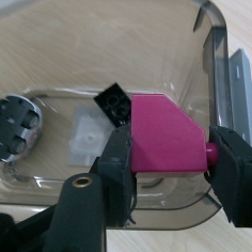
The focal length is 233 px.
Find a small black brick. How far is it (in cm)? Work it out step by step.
Pixel: (112, 102)
Opposite edges: (106, 114), (127, 96)
Size in pixels = sqrt((127 - 106)^2 + (114 - 96)^2) = 28 px
Actual size: about 3.1 cm
Depth = focal length * actual size / size in pixels = 233 * 3.1 / 28 = 25.8 cm
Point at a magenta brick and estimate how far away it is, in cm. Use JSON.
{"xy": [167, 136], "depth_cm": 9.2}
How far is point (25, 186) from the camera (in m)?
0.25
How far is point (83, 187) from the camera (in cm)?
6.6
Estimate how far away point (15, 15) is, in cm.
32.8
